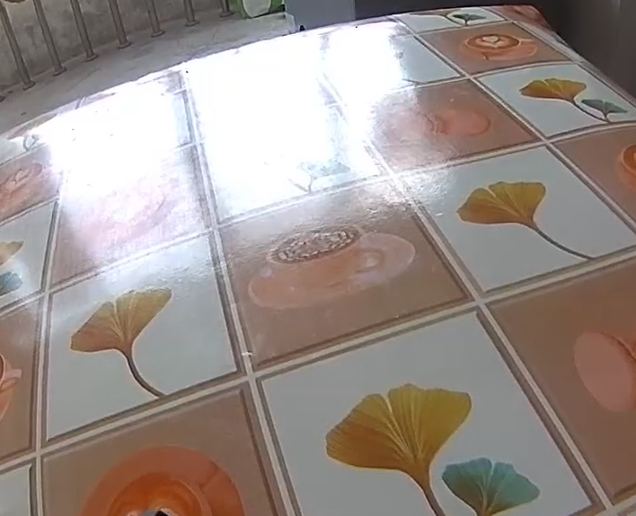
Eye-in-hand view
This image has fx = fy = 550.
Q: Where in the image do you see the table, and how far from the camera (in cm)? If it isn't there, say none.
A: column 399, row 337, 21.3 cm
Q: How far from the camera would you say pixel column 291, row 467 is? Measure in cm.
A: 17.8 cm.
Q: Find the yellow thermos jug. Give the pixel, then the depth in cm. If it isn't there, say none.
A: none
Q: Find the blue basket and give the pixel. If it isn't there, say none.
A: none
